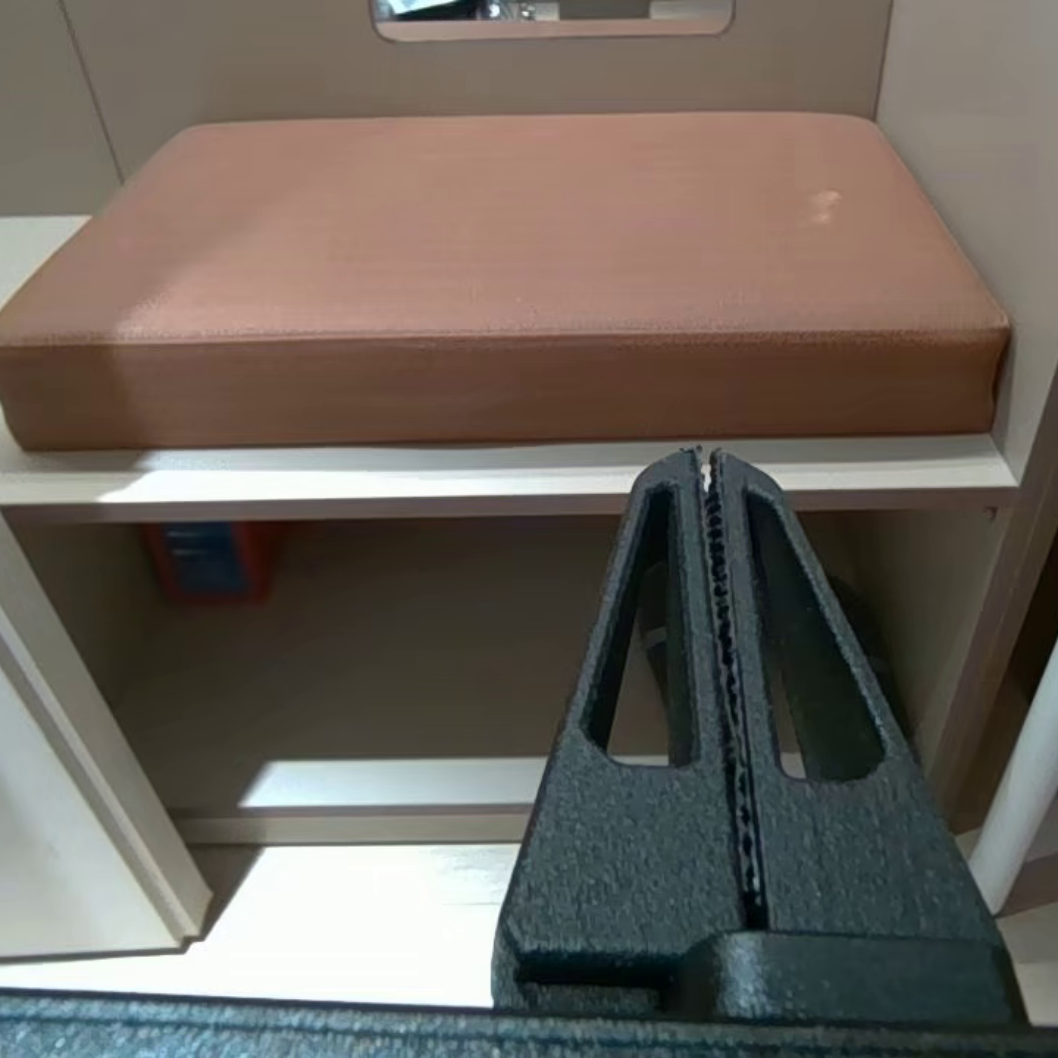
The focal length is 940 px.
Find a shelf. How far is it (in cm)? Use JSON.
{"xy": [491, 476], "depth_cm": 63.4}
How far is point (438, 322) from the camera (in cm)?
61.2
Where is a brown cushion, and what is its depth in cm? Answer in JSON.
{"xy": [506, 265], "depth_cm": 66.9}
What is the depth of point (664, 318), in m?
0.612
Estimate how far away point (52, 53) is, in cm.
90.1
